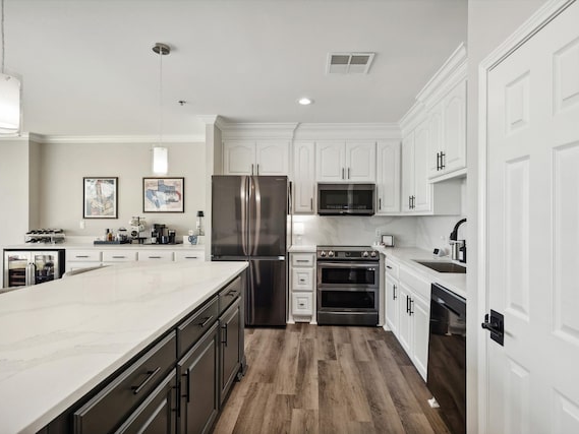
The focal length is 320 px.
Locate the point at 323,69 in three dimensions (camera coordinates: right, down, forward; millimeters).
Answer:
(287, -1246, 2717)

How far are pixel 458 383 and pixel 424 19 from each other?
2203 millimetres

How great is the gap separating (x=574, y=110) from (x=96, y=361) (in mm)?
1538

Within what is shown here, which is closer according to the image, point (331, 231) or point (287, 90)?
point (287, 90)

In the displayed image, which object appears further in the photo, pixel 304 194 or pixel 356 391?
pixel 304 194

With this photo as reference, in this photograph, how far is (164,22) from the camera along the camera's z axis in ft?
6.95

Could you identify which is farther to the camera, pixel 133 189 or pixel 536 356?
pixel 133 189

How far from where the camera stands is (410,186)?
12.6 ft

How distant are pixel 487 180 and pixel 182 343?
1549 mm

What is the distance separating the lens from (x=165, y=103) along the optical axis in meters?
3.63

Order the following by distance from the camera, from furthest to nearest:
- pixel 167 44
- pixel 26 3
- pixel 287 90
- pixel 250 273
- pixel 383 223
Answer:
1. pixel 383 223
2. pixel 250 273
3. pixel 287 90
4. pixel 167 44
5. pixel 26 3

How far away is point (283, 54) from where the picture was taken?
97.7 inches

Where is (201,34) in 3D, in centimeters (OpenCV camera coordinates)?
(-60, -126, 224)

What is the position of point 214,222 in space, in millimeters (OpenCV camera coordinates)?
(-915, 63, 3984)

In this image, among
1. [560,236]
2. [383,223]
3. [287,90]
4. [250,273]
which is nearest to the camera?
[560,236]

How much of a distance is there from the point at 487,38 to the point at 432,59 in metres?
1.19

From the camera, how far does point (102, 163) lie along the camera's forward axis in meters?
5.33

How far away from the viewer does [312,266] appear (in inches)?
163

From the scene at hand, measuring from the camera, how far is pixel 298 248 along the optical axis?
4209mm

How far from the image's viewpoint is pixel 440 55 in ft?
7.98

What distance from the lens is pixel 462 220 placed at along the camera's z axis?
114 inches

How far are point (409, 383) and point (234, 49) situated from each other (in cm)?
295

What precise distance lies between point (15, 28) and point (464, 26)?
2974mm
